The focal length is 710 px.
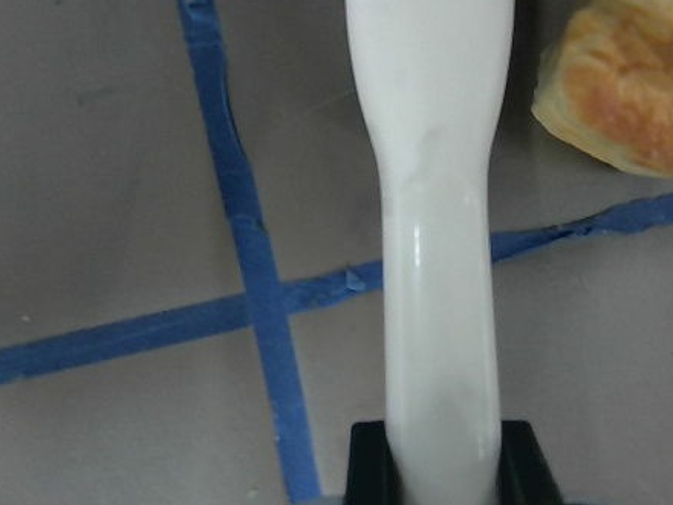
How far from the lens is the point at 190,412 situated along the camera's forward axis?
21.0 centimetres

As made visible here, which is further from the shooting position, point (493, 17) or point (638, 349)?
point (638, 349)

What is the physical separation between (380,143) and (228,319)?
0.081 m

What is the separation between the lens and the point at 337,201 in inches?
8.19

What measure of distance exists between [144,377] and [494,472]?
109mm

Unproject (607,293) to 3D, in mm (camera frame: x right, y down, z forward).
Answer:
(84, 13, 216)

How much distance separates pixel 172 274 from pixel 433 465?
99 millimetres

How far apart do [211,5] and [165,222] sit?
63 mm

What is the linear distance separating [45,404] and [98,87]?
0.090 meters

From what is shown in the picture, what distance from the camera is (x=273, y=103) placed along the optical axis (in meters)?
0.205

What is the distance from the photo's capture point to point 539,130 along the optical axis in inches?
8.28

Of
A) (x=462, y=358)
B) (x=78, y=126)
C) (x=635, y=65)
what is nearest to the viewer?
(x=462, y=358)

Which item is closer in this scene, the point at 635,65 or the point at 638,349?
the point at 635,65

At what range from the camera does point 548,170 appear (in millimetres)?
211

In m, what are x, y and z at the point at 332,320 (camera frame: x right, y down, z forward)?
(-0.001, 0.020, 0.211)

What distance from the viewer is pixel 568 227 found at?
21.3 cm

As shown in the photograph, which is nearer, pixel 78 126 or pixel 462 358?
pixel 462 358

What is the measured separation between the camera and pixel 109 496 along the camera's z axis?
0.692 feet

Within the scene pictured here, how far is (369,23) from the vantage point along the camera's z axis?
15.2 cm

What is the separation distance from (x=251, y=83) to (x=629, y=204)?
12.0 cm

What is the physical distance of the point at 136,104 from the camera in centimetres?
20.2

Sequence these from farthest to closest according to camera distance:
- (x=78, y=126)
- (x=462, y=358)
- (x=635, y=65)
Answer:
(x=78, y=126) > (x=635, y=65) > (x=462, y=358)

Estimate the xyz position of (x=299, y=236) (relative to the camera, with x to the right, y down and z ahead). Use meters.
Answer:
(-0.011, -0.005, 0.208)
